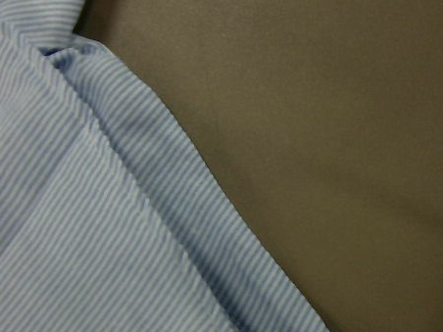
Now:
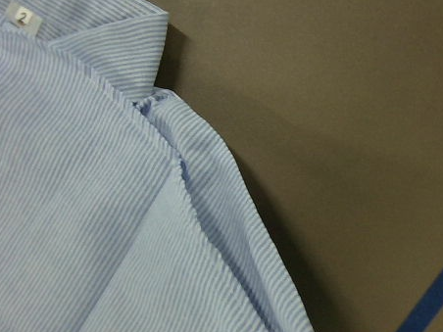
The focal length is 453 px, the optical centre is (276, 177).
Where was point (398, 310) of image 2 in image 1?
out of view
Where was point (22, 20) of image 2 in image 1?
out of view
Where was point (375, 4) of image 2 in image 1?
out of view
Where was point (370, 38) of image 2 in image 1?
out of view
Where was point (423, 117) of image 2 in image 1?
out of view
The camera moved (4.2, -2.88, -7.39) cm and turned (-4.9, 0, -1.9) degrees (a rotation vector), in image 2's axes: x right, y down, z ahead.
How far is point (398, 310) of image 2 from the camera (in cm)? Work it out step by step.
Match in image 1: out of view, so can't triangulate
Depth ≈ 21.7 cm
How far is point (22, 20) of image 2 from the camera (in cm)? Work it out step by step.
Match in image 1: out of view, so can't triangulate
Depth ≈ 23.8 cm
